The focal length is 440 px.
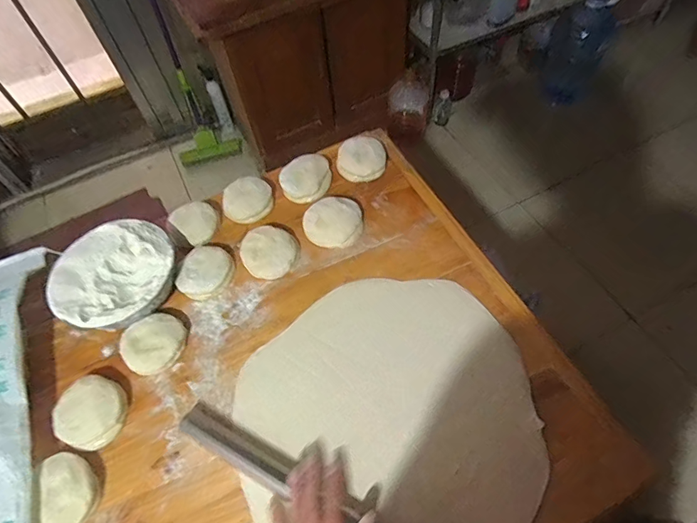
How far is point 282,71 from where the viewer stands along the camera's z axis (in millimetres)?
1664

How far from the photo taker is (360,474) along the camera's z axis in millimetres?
578

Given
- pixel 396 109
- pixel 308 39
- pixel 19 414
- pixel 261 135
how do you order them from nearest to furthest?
1. pixel 19 414
2. pixel 308 39
3. pixel 261 135
4. pixel 396 109

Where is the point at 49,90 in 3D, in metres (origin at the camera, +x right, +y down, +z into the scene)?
(-1.469, -0.838, 2.143)

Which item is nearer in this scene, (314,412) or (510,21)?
(314,412)

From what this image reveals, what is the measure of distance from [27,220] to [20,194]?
0.280 m

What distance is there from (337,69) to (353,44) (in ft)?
0.365

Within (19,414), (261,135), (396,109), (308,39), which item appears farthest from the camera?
(396,109)

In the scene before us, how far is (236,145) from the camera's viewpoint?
2101 mm

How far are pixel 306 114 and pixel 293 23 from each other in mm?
372

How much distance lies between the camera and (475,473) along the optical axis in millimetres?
577

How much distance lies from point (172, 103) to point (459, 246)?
1881 millimetres

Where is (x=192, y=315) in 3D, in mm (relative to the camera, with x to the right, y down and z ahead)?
(-262, 91, 731)

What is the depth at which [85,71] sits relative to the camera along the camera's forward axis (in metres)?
2.117

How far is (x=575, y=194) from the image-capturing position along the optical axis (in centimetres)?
189.3

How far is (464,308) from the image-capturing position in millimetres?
687

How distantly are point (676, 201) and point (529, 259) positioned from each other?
61.9 centimetres

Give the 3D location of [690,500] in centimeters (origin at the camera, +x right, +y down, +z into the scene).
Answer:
(101.4, 70.9, 129.5)

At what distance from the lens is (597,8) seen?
1.889 metres

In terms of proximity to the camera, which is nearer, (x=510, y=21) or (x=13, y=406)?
(x=13, y=406)

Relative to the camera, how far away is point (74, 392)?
2.075 feet

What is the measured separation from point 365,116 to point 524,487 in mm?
1704

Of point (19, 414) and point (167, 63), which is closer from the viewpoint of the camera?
point (19, 414)
